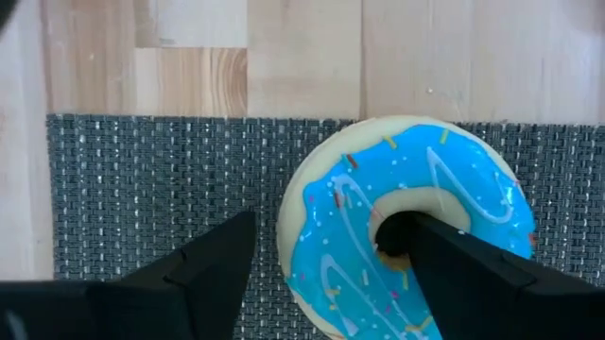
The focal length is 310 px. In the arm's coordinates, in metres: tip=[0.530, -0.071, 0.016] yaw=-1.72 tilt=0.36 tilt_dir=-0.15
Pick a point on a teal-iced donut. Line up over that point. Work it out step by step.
Teal-iced donut: at (406, 222)
Spot straight below the gripper: (333, 226)
Error right in the image ≈ 0.024 m
Error up in the image ≈ 0.004 m
Image right, in the arm's axes = (cos(yaw), sin(yaw)) = (cos(-1.72), sin(-1.72)) = (-0.149, -0.989)
Image up, in the arm's axes = (-sin(yaw), cos(yaw)) = (0.989, -0.149)
Move = error right × image right + error up × image up = 0.024 × (-0.149, -0.989) + 0.004 × (0.989, -0.149) = (0.000, -0.024) m
Target = tip + move = (0.530, -0.071) + (0.000, -0.024) = (0.530, -0.095) m
Distance to move = √(0.000² + (-0.024)²) = 0.024 m
Lined up already (within 0.02 m)? 0.024 ≥ 0.02, so no
